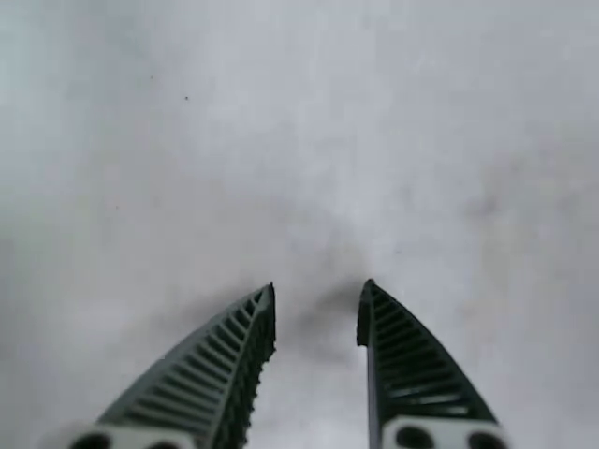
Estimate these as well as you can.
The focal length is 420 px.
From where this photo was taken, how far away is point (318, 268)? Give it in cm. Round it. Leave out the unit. 13
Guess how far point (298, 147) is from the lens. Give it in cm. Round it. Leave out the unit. 13
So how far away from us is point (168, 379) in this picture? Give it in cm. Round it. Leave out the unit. 9
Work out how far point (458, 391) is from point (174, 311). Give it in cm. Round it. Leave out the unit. 9
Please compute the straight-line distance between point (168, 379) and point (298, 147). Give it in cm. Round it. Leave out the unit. 8
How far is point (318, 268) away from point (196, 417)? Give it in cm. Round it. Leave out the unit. 6
